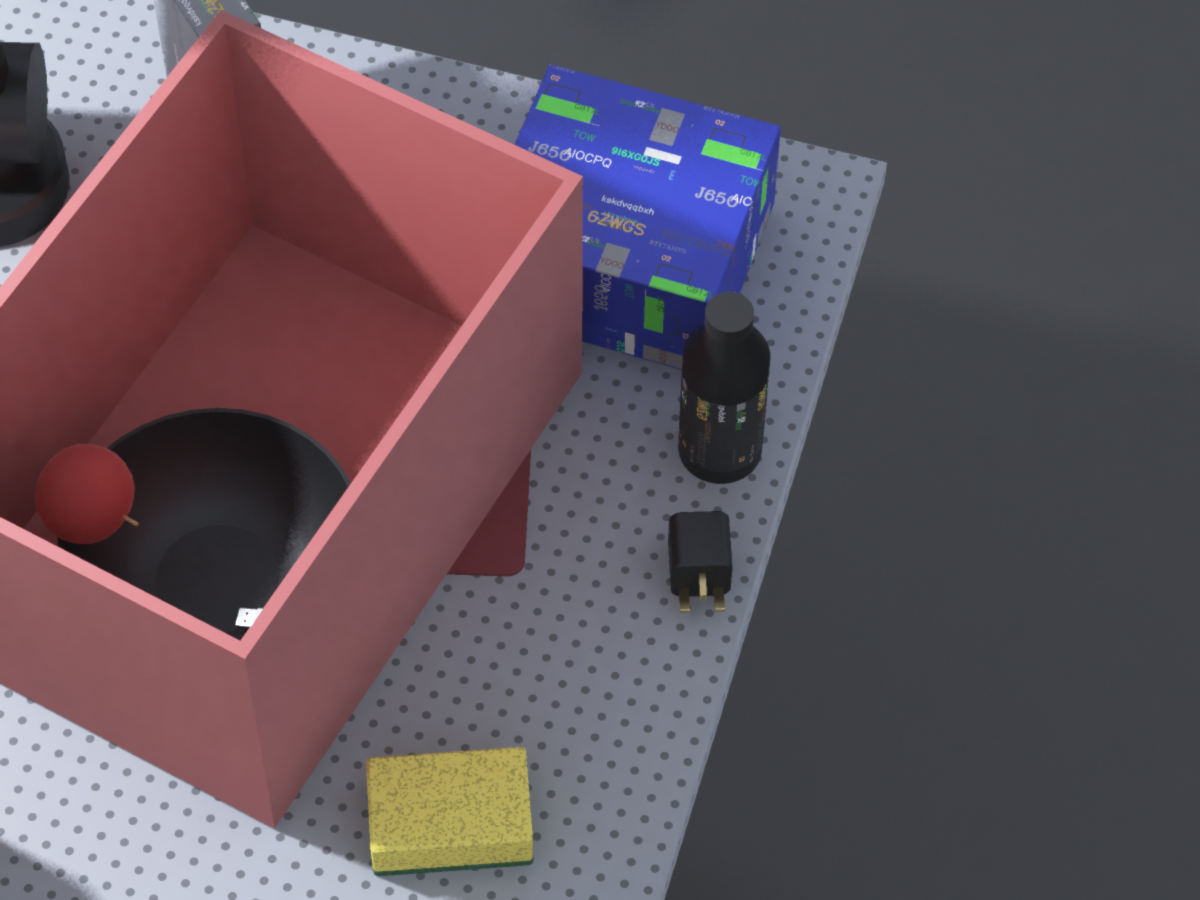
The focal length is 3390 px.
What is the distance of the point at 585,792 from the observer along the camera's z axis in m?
2.083

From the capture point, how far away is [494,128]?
2.349 meters

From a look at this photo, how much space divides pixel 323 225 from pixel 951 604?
87.9 centimetres

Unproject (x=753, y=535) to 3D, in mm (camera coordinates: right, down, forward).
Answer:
(99, 55, 2180)

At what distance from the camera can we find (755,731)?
9.376ft

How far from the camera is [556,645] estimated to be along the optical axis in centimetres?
213.7

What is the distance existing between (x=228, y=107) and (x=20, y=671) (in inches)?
15.19

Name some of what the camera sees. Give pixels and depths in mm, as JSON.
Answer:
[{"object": "bottle", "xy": [724, 392], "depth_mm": 2106}, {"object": "box", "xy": [655, 204], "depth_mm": 2204}]

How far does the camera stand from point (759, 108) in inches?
126.06

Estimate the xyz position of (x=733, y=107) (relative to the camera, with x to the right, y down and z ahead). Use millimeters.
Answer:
(126, -324, 3202)

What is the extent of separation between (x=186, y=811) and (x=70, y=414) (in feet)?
0.892

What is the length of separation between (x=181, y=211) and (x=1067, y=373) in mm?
1113

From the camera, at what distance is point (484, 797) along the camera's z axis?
204.0cm

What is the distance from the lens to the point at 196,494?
217.2 centimetres

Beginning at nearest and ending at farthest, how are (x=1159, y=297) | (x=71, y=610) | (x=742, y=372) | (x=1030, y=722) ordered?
1. (x=71, y=610)
2. (x=742, y=372)
3. (x=1030, y=722)
4. (x=1159, y=297)

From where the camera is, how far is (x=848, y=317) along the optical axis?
10.099 ft

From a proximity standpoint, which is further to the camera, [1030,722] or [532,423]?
[1030,722]

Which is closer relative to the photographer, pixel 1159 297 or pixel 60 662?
pixel 60 662
